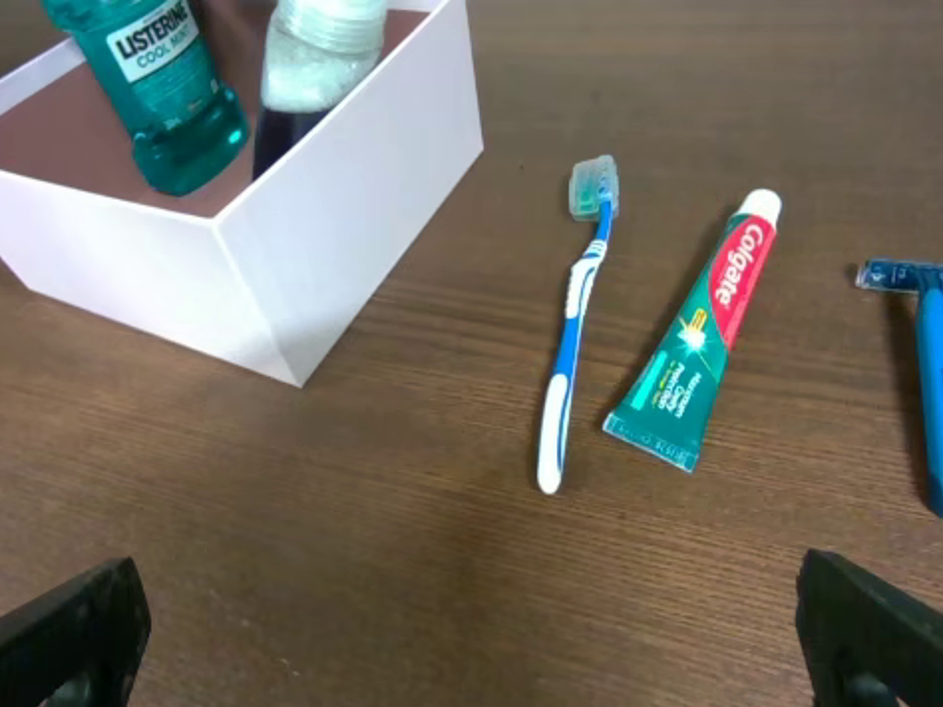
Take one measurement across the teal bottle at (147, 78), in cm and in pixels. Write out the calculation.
Physical span ~ 6.1 cm
Edges: (110, 100), (203, 46)
Apparent span = sqrt((203 - 110)**2 + (100 - 46)**2) = 108 px
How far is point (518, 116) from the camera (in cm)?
40.2
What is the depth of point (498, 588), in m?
0.215
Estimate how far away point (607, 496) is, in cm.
23.0
